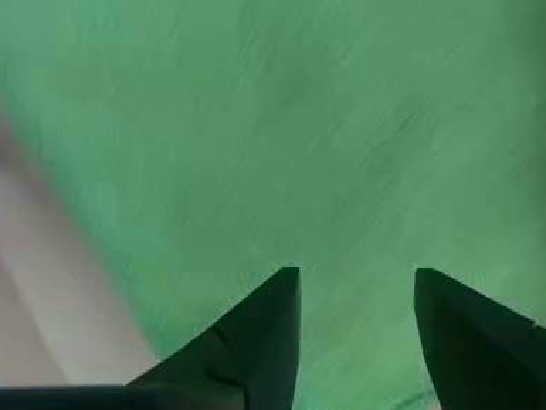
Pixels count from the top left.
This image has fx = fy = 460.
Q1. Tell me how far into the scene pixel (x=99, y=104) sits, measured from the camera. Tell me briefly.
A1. 10.6 cm from the camera.

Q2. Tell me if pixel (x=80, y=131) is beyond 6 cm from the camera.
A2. Yes

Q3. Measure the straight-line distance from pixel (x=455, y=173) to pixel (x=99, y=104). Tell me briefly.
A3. About 8.6 cm apart.

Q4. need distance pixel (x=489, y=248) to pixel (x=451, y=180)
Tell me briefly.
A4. 2.5 cm

